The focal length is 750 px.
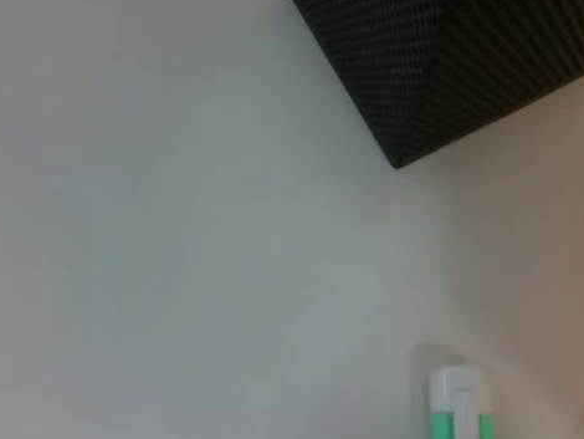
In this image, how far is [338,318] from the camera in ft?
0.68

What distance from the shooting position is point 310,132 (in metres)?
0.22

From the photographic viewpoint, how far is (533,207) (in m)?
0.22

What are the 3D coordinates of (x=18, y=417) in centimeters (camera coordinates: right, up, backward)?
(-7.3, -5.3, -20.2)

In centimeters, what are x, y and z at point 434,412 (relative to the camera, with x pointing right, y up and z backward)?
(3.7, -5.0, -19.5)

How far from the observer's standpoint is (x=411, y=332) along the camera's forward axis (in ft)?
0.68

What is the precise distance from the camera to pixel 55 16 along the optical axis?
0.780ft

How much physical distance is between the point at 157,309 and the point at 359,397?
0.06m

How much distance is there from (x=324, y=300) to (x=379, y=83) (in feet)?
0.20

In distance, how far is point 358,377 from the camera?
0.666ft

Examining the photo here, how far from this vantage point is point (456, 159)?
22.1cm

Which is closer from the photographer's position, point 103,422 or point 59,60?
point 103,422

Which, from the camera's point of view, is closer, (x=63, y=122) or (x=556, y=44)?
(x=556, y=44)

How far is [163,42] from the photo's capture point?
23.4 centimetres

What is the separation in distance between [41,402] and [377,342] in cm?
9.2

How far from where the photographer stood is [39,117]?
22.8cm

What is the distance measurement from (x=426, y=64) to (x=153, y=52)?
0.332 ft

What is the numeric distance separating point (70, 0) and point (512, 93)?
5.43 inches

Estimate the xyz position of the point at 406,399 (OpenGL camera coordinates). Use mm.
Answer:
(31, -48, -201)

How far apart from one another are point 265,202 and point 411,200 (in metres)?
0.04
